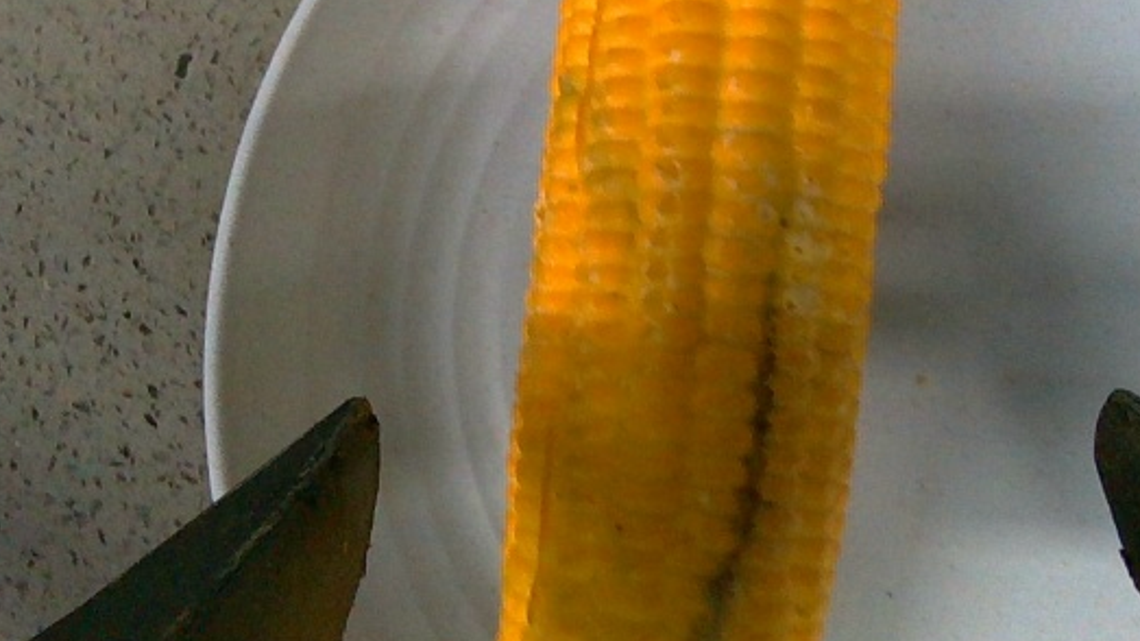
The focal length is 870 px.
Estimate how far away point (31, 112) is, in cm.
18.0
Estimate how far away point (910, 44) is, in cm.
15.1
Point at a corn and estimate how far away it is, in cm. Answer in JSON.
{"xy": [718, 256], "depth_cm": 10.1}
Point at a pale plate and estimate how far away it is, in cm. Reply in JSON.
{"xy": [1058, 129], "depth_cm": 14.5}
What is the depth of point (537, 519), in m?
0.104
